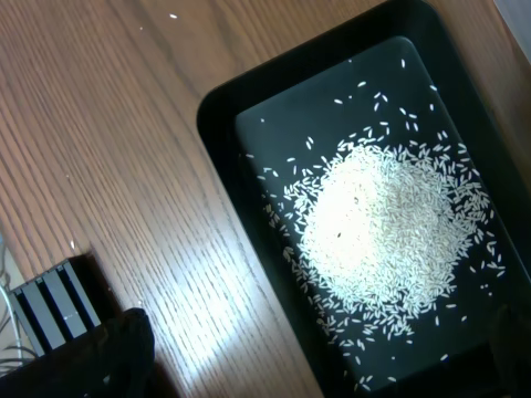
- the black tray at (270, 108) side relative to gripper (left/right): Left.
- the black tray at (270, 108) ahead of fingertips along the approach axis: 21.9 cm.
